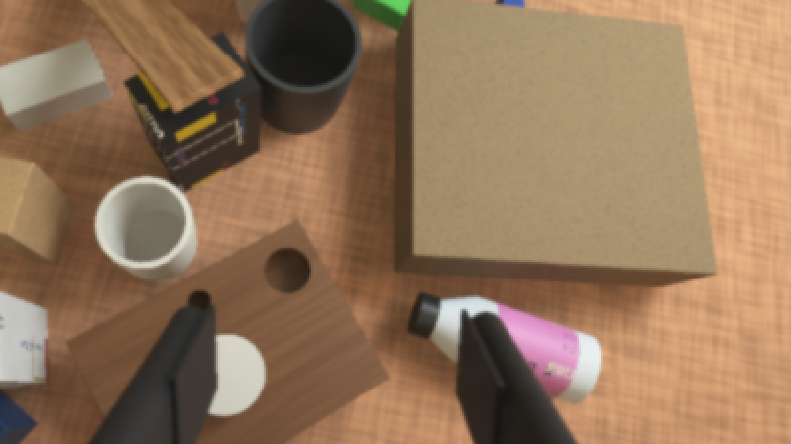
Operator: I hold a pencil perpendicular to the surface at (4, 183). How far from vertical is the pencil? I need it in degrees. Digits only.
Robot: 0
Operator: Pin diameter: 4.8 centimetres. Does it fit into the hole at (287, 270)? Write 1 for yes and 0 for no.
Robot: 0
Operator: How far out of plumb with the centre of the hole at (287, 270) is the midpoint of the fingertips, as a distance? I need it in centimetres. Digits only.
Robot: 6.6
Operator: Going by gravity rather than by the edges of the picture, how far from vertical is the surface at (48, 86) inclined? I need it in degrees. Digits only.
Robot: 89
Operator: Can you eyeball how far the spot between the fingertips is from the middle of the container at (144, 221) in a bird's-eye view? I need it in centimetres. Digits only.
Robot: 12.9
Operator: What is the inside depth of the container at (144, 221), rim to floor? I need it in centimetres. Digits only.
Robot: 5.9
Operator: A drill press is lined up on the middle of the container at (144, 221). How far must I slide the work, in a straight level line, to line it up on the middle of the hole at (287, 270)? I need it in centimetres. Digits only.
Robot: 9.4
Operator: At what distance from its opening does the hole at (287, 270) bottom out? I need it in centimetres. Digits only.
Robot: 2.3
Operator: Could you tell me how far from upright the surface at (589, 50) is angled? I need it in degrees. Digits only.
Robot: 90
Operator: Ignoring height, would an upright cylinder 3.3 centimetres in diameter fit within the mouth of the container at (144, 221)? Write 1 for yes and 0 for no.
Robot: 1
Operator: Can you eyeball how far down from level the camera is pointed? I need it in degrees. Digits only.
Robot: 70
